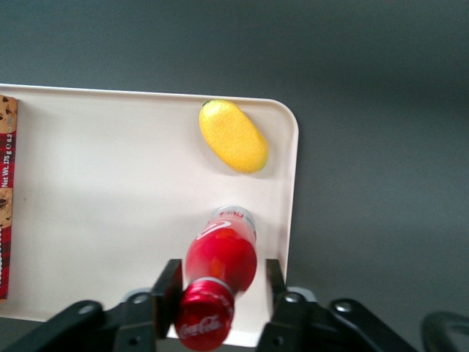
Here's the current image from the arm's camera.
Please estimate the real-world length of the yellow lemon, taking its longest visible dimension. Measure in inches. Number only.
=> 3.3
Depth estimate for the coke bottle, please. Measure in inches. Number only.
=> 6.2
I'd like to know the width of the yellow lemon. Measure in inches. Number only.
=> 1.8
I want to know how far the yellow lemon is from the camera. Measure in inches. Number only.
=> 10.4
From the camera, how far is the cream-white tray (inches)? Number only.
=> 12.6
